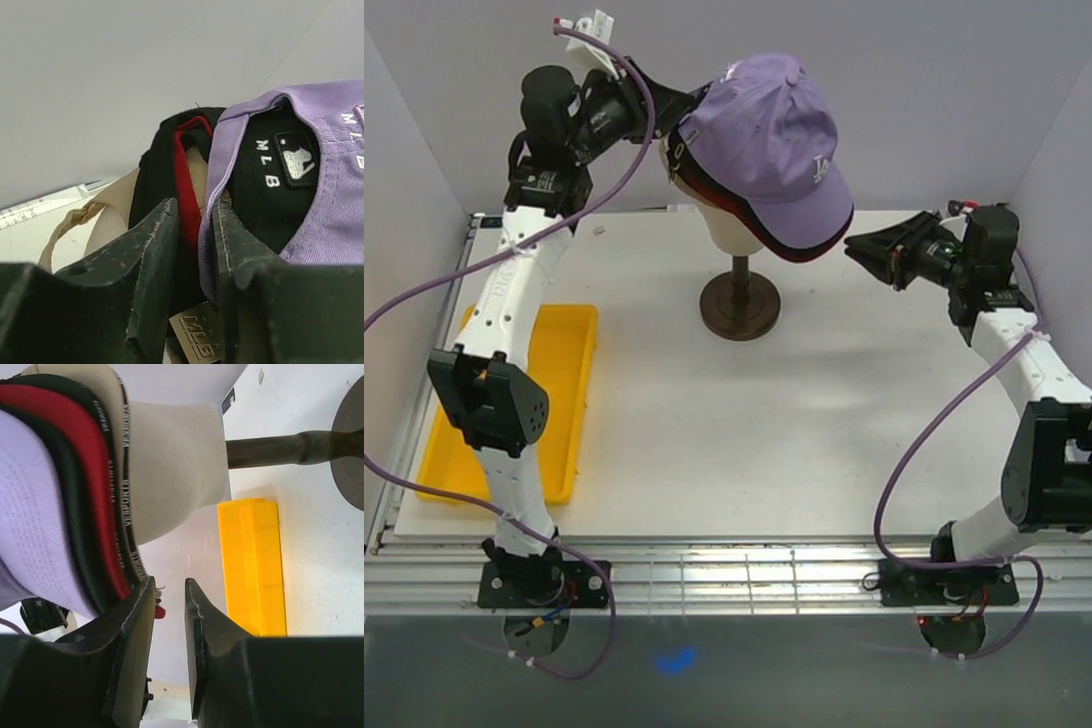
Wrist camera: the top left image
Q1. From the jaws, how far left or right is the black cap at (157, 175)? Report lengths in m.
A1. Left by 0.016 m.

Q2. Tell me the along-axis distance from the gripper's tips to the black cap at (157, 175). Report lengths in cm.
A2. 1.4 cm.

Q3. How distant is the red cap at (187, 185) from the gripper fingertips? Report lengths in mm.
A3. 11 mm.

